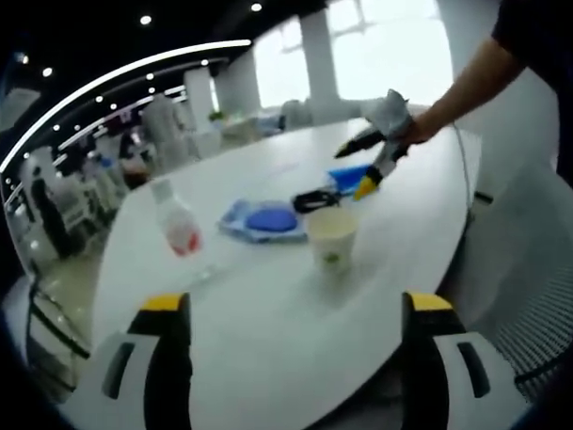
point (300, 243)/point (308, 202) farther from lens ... point (308, 202)
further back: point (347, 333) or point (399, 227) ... point (399, 227)
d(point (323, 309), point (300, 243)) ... 14.1cm
